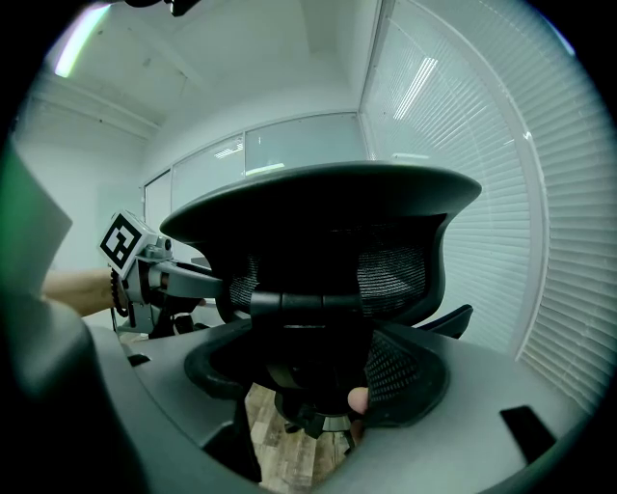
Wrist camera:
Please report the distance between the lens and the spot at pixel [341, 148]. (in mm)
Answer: 1285
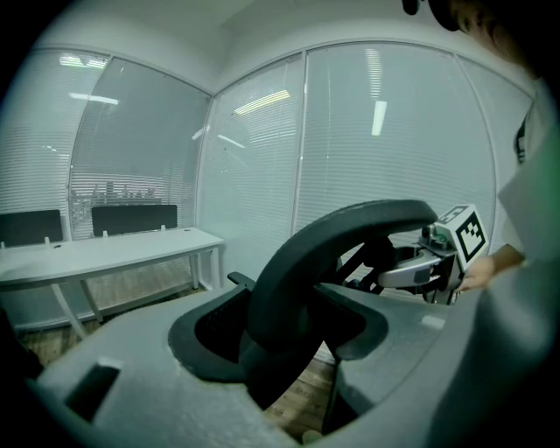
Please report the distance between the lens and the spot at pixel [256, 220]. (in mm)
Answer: 942
